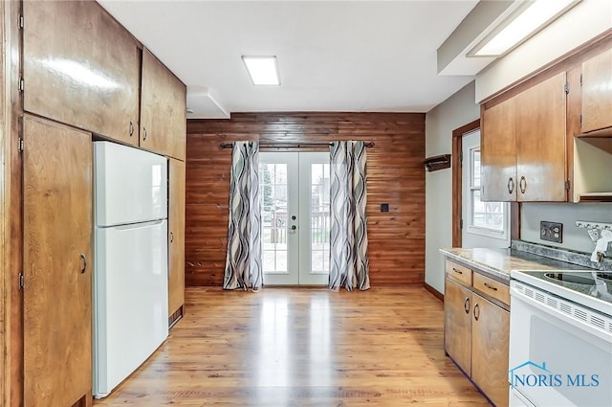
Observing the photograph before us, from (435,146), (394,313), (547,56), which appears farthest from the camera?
(435,146)

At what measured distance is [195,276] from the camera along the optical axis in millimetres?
5039

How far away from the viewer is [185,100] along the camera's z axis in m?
3.74

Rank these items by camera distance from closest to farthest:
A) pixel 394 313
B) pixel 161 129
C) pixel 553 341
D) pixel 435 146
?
pixel 553 341, pixel 161 129, pixel 394 313, pixel 435 146

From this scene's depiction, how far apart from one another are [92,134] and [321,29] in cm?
171

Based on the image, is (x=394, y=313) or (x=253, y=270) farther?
(x=253, y=270)

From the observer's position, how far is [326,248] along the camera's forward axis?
5094mm

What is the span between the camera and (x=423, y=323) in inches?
143

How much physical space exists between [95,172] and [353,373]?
231 cm

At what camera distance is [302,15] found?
229 centimetres

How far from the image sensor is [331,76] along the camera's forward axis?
3434mm

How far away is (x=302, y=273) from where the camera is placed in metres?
5.08

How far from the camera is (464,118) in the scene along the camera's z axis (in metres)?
3.81

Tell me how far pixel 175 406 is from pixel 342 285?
3079 mm

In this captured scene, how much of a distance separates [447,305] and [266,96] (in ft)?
9.90

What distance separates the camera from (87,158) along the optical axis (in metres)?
2.09

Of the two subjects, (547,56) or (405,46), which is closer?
(547,56)

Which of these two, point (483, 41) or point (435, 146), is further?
point (435, 146)

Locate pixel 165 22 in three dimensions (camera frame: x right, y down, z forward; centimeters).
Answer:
(-98, -127, 239)

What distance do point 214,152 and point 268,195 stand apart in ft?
3.31

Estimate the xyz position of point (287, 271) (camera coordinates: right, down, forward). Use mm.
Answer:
(-278, 1013, 5086)

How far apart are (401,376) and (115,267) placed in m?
2.19

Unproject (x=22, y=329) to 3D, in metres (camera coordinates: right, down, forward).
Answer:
(-1.35, 0.60, 1.62)
